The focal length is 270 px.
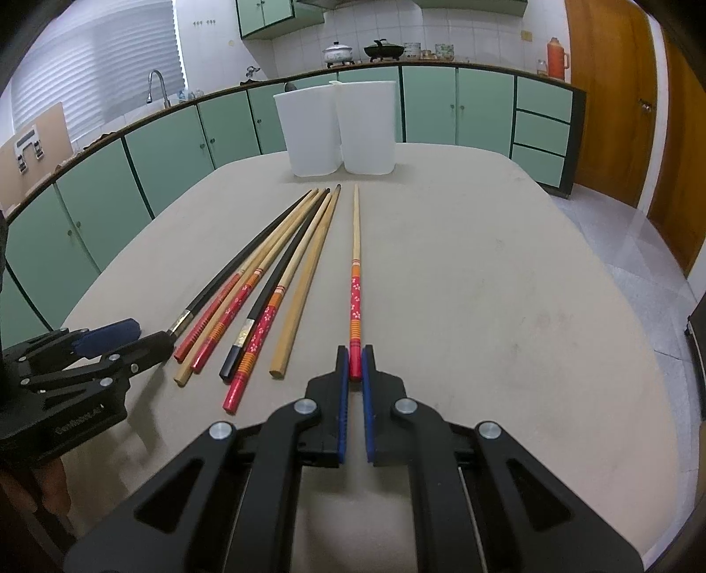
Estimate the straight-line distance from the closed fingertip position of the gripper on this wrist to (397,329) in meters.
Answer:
0.03

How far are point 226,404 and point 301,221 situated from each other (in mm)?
181

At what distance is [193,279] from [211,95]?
1672mm

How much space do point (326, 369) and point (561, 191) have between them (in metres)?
1.93

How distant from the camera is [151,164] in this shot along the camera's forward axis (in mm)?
1026

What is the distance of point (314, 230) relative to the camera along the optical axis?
0.23 meters

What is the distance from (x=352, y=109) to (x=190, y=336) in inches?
11.30

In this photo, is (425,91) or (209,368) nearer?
(209,368)

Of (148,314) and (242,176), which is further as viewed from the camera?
(242,176)

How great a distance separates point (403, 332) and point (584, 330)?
0.12 meters

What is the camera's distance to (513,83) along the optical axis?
1.03 m

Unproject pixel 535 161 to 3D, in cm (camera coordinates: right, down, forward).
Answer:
(114.4, -80.4, 129.7)

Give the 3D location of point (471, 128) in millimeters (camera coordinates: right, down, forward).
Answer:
(742, -1012, 1377)

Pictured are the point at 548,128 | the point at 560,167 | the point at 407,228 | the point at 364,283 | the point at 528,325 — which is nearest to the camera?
the point at 528,325

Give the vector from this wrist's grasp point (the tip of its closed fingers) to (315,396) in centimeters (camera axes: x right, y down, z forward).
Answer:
(-1.4, 0.1, -4.2)

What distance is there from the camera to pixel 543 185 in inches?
53.64

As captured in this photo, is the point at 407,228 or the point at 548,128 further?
the point at 548,128

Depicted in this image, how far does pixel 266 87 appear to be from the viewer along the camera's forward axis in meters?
1.52

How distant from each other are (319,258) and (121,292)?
220 mm

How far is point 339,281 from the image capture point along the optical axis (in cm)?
18.1

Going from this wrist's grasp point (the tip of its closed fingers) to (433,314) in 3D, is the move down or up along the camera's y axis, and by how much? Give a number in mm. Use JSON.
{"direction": "up", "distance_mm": 22}

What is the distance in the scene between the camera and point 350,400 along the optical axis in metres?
0.12

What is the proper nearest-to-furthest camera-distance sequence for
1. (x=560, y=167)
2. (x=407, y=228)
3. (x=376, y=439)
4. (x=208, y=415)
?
(x=376, y=439)
(x=208, y=415)
(x=407, y=228)
(x=560, y=167)

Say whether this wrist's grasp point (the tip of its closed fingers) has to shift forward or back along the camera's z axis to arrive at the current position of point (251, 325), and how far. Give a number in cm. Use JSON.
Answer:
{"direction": "forward", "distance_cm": 2.4}

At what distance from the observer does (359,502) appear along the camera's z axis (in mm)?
84

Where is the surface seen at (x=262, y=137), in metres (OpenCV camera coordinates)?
(-0.670, -1.100, 1.673)

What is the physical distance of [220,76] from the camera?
155.4 cm
